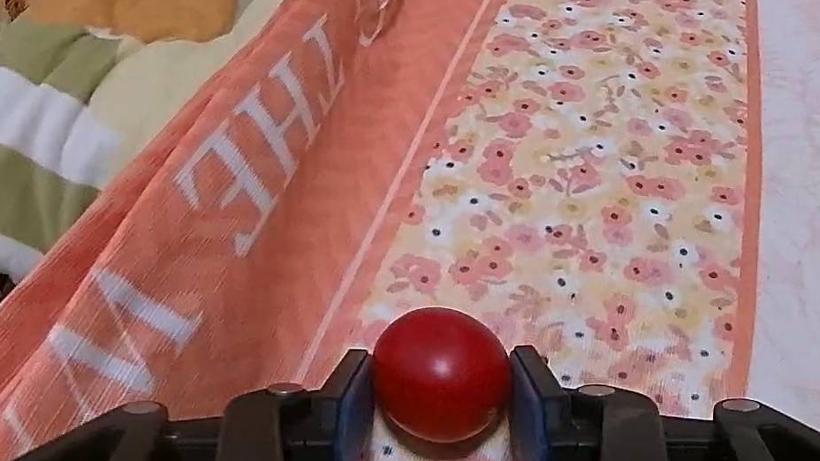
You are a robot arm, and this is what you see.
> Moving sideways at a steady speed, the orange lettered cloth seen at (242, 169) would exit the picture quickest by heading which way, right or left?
left
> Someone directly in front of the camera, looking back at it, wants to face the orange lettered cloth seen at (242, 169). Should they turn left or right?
right
